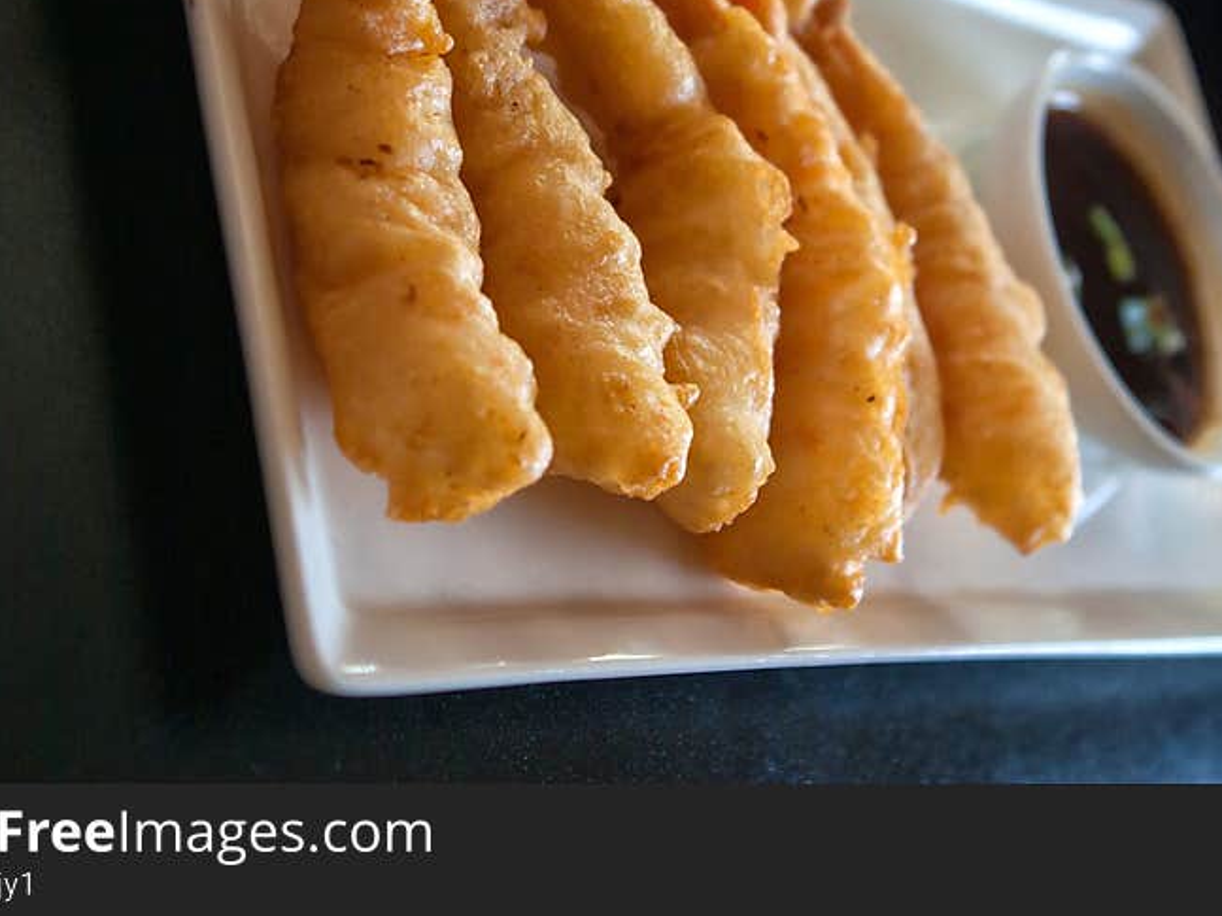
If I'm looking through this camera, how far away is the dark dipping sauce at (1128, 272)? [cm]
about 46.6 cm
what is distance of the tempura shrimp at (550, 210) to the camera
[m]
about 0.322 m
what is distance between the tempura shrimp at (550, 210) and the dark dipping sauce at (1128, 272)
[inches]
about 7.1 in
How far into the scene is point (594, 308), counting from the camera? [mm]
about 319 mm
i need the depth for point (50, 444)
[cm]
about 30.3 cm
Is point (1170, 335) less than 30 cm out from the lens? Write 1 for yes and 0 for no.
0
